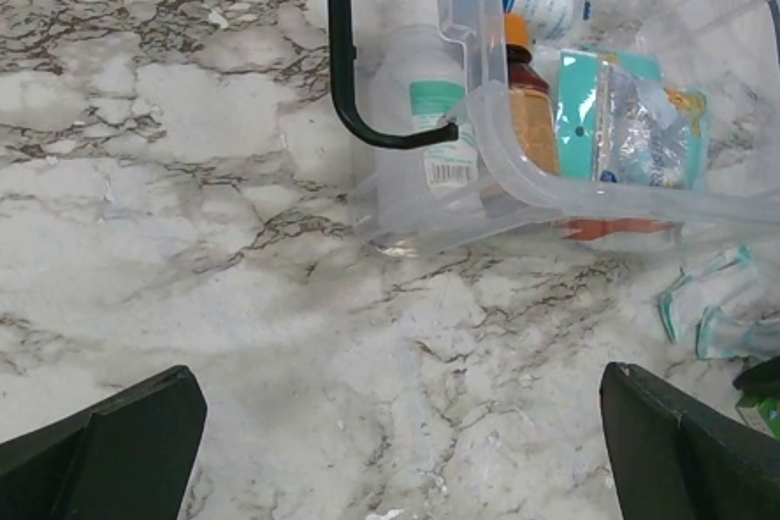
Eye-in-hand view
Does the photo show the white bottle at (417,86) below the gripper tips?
no

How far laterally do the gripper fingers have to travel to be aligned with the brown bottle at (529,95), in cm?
5 cm right

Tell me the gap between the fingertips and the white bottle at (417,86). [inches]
7 in

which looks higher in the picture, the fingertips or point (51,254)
point (51,254)

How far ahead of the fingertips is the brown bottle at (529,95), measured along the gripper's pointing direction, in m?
0.18 m

